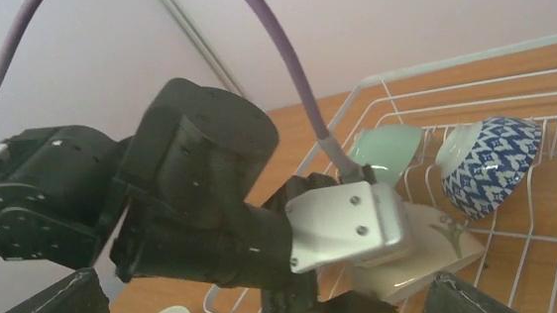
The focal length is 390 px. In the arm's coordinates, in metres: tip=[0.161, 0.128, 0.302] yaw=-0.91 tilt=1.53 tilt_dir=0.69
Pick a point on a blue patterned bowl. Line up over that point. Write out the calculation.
Blue patterned bowl: at (485, 157)
Spot straight below the gripper: below the picture
Gap right in the picture ≈ 0.113 m
Gap up in the picture ≈ 0.239 m
Picture right, in the arm's axes = (cos(yaw), sin(yaw)) = (cos(-0.91), sin(-0.91)) = (0.614, -0.790)
Picture up, in the arm's axes = (-sin(yaw), cos(yaw)) = (0.790, 0.614)
Move = gap right × picture right + gap up × picture up = 0.113 × (0.614, -0.790) + 0.239 × (0.790, 0.614) = (0.258, 0.057) m
Goal = tip + move = (0.161, 0.128) + (0.258, 0.057) = (0.419, 0.185) m
Distance to move = √(0.258² + 0.057²) = 0.264 m
Lined up already (within 0.02 m)? 0.264 ≥ 0.02, so no
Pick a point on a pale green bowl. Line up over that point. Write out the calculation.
Pale green bowl: at (388, 148)
Spot straight below the gripper: below the picture
Gap right in the picture ≈ 0.043 m
Gap up in the picture ≈ 0.328 m
Picture right, in the arm's axes = (cos(yaw), sin(yaw)) = (cos(-0.91), sin(-0.91)) = (0.614, -0.790)
Picture up, in the arm's axes = (-sin(yaw), cos(yaw)) = (0.790, 0.614)
Move = gap right × picture right + gap up × picture up = 0.043 × (0.614, -0.790) + 0.328 × (0.790, 0.614) = (0.286, 0.167) m
Goal = tip + move = (0.161, 0.128) + (0.286, 0.167) = (0.447, 0.295) m
Distance to move = √(0.286² + 0.167²) = 0.331 m
Lined up already (within 0.02 m)? 0.331 ≥ 0.02, so no
